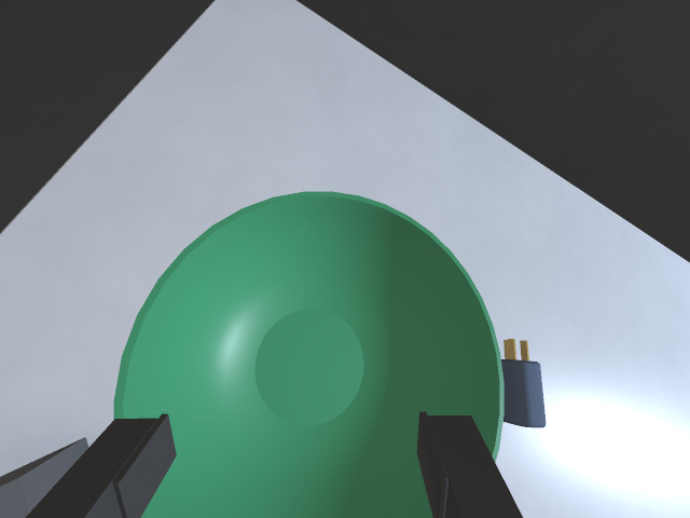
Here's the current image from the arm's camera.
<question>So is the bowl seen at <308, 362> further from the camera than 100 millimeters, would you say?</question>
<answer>Yes.</answer>
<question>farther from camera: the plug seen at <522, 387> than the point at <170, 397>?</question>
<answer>Yes.</answer>
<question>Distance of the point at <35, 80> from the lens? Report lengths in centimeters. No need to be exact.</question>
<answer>83 centimeters.</answer>
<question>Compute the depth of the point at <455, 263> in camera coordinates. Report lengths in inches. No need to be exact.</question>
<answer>7 inches.</answer>
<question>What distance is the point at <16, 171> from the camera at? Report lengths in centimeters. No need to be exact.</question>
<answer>76 centimeters.</answer>
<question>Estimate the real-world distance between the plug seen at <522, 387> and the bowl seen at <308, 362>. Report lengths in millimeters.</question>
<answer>158 millimeters.</answer>
